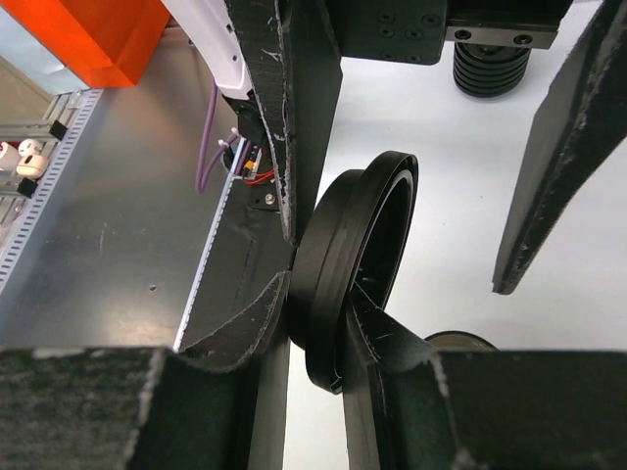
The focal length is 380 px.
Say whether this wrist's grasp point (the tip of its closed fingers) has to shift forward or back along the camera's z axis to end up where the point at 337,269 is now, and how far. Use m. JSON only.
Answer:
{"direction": "back", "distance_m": 0.033}

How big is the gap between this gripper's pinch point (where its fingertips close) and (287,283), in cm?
2.2

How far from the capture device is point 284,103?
0.380 ft

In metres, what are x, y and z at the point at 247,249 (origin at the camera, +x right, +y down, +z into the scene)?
(-0.093, 0.016, 0.506)

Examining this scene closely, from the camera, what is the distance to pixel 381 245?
192 millimetres

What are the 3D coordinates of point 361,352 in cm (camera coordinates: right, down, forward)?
(0.9, 2.3, 7.7)

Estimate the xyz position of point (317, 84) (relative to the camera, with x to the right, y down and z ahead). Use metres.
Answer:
(0.000, -0.054, 0.135)

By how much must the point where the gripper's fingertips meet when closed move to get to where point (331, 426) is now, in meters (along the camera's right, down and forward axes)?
(0.016, 0.181, 0.250)

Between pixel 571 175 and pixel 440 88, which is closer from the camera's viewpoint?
pixel 571 175

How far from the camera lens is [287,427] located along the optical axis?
410 millimetres

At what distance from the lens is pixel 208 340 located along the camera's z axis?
8.6 cm

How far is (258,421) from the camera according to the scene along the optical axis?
5.9cm

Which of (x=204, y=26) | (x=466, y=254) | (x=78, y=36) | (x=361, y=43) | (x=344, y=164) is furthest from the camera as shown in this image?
(x=78, y=36)

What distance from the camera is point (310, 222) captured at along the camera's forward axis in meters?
0.126

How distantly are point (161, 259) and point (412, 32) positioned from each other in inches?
19.12

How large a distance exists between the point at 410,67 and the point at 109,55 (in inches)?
20.17

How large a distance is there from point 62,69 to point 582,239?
34.43 inches

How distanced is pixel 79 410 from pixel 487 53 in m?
0.526

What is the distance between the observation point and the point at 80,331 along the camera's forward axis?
0.523m

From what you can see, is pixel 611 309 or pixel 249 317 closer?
pixel 249 317

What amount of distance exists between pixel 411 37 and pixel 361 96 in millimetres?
449

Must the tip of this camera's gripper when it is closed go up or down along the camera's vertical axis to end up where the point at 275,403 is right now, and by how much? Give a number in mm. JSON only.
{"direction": "down", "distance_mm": 19}

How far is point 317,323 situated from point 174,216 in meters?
0.497

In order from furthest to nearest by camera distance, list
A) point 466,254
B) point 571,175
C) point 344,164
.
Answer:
point 344,164
point 466,254
point 571,175

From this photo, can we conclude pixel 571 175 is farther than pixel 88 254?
No

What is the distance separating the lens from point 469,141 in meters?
0.489

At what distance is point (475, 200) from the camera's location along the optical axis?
45.6cm
